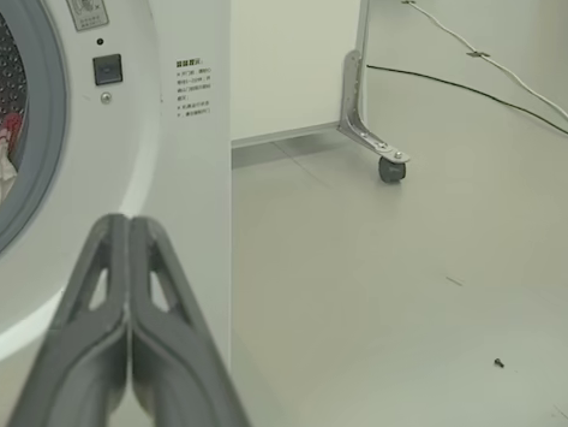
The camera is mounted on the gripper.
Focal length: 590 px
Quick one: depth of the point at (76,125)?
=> 409 millimeters
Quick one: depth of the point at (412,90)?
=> 1696 millimeters
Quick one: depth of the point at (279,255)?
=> 1015 millimeters
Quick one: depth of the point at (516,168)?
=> 1337 millimeters
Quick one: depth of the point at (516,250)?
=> 1079 millimeters
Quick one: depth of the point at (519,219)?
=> 1165 millimeters
